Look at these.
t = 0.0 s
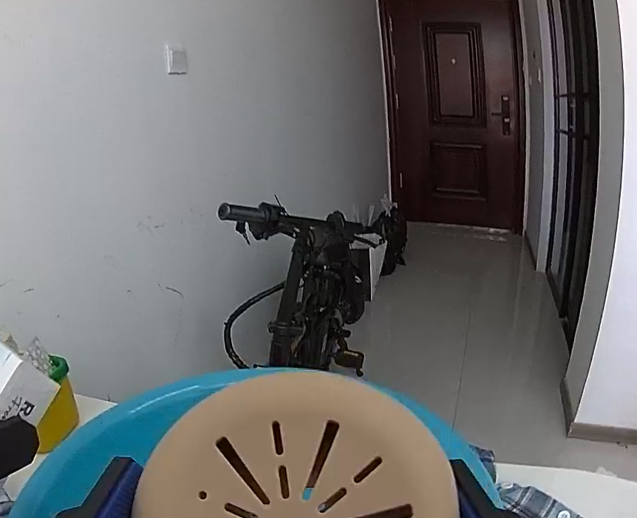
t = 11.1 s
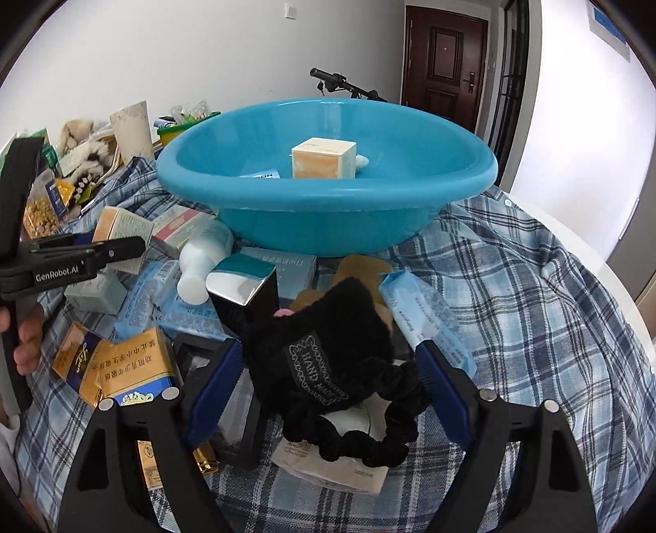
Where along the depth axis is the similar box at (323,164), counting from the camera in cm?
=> It's about 25 centimeters away.
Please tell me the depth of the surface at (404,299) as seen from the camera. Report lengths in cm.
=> The camera is 14 centimeters from the surface at (404,299).
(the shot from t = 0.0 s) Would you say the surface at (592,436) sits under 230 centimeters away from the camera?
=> yes
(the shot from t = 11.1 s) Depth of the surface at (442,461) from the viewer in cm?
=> It's roughly 10 centimeters from the lens.
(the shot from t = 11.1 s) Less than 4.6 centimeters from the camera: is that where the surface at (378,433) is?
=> no
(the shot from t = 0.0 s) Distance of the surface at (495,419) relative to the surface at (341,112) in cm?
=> Around 194 centimeters.
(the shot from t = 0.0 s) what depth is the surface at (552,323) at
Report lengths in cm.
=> Close to 229 centimeters.
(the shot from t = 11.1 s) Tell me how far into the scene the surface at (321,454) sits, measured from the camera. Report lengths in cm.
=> Estimated at 9 centimeters.
